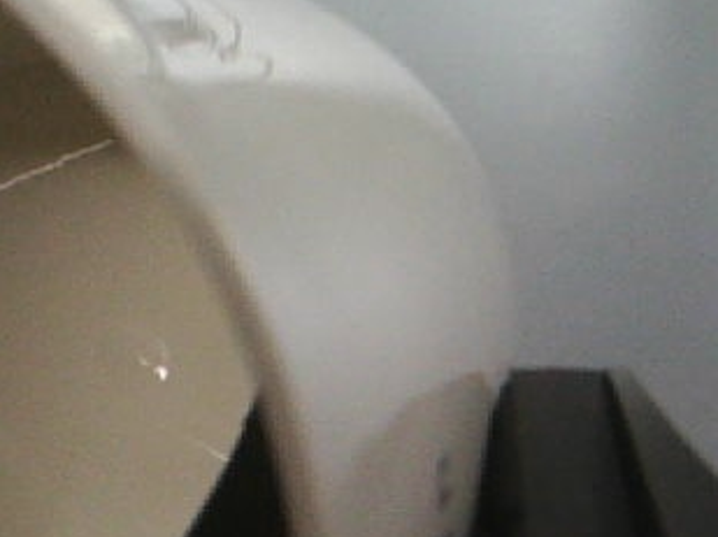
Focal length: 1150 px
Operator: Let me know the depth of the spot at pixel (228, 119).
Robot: Estimated at 3.3 in.
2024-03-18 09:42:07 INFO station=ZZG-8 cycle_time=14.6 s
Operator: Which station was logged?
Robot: The logged station was ZZG-8.
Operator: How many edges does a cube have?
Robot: A cube has twelve edges.
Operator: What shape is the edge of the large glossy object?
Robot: Its edge is a smooth curve.
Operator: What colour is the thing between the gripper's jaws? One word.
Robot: White
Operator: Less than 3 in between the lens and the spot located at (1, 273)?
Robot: no
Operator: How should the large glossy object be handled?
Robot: Grip gently and keep it level.
